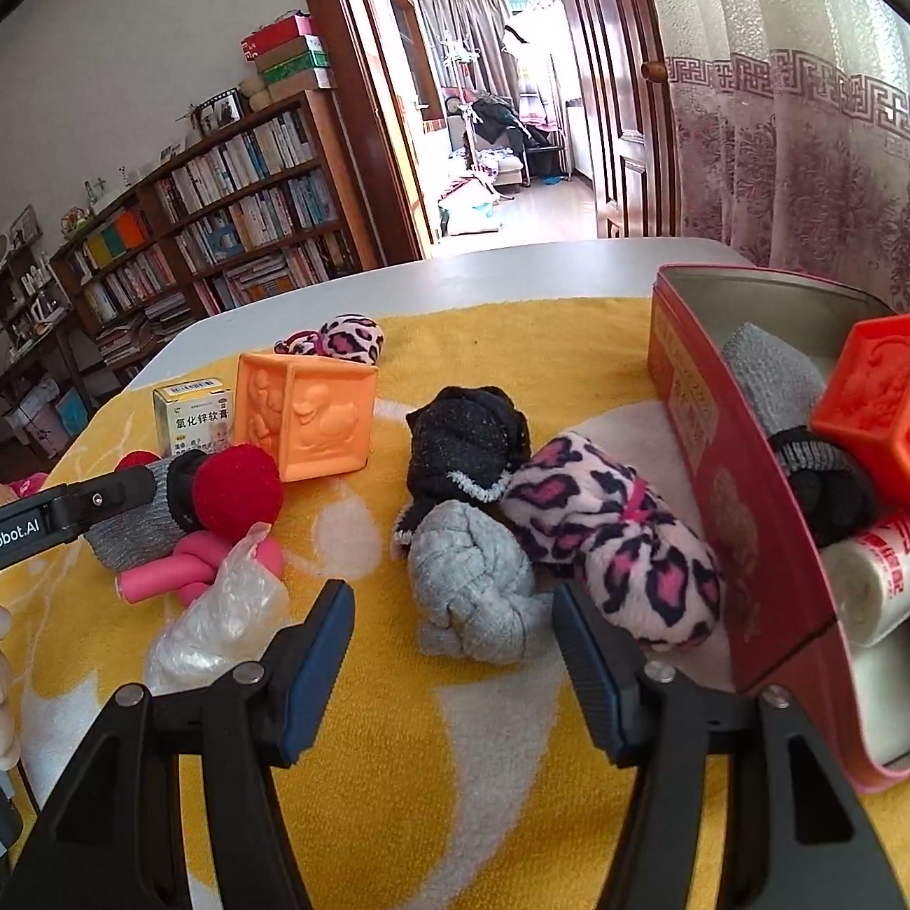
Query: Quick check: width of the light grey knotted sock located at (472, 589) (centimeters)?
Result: 3.8 cm
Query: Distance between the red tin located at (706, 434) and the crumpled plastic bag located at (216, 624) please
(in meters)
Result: 0.188 m
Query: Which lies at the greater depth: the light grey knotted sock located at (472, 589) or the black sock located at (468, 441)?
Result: the black sock
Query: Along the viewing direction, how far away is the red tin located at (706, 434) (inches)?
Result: 5.7 in
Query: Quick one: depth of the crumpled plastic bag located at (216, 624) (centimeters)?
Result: 11.9 cm
